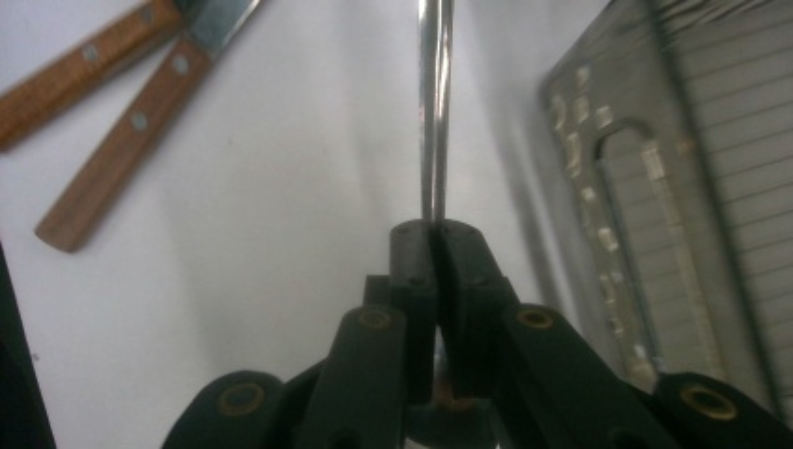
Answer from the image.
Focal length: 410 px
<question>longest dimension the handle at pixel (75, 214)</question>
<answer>Roughly 97 millimetres at its longest.</answer>
